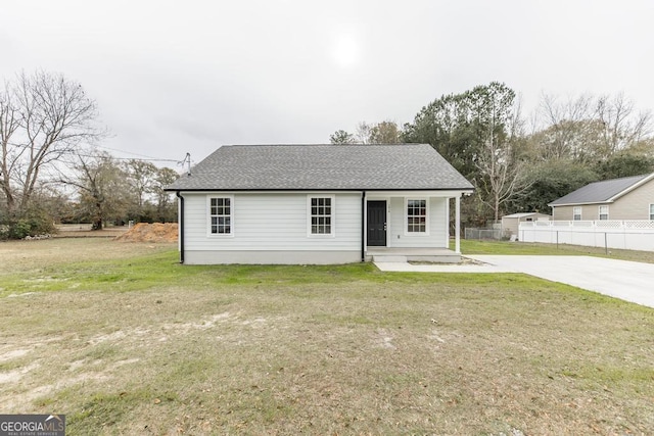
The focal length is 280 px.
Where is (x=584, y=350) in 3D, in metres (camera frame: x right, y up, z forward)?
(3.33, -1.72, 3.57)

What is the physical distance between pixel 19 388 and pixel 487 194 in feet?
98.2

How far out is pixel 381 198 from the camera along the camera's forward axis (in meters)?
11.5

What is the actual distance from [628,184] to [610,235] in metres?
6.49

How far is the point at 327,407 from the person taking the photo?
2.45 m

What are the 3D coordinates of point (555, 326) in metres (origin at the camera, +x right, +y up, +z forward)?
(3.67, -1.74, 4.43)

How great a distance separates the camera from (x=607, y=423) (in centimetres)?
224

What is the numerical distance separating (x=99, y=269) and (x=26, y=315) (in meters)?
5.25

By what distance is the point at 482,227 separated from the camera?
2484 centimetres

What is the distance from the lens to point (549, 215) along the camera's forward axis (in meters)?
23.0

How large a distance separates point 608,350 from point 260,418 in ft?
14.4

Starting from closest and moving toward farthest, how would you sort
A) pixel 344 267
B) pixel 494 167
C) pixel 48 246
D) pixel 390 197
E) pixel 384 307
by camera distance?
1. pixel 384 307
2. pixel 344 267
3. pixel 390 197
4. pixel 48 246
5. pixel 494 167

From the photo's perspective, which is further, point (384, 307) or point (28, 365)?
point (384, 307)

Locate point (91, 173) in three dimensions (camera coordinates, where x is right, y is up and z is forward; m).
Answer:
(-23.30, 4.45, 27.25)

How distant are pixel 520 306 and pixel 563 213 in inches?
920

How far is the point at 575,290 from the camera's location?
650 centimetres

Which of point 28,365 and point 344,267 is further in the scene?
point 344,267

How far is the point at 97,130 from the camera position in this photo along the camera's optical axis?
24.7 metres

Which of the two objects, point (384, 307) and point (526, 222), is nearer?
point (384, 307)

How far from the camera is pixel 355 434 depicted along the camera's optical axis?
6.96 feet

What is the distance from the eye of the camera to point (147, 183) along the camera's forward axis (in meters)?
35.0

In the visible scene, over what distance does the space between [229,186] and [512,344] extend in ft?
30.9

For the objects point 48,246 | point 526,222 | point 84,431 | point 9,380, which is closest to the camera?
point 84,431
